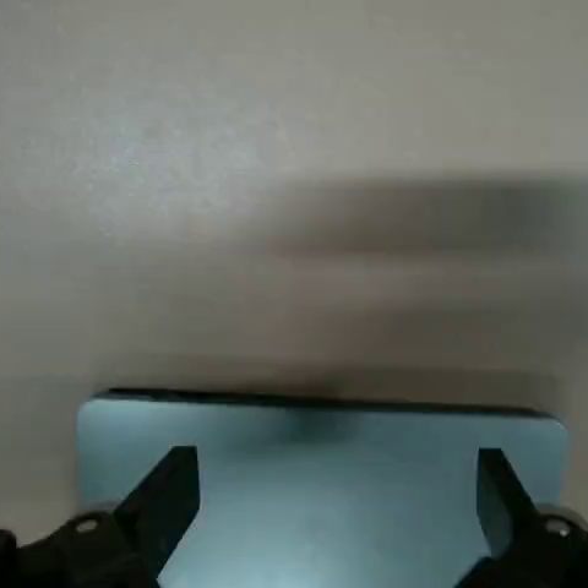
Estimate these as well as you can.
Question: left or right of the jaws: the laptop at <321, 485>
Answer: left

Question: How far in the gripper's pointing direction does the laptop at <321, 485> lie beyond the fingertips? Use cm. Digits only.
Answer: 4.3

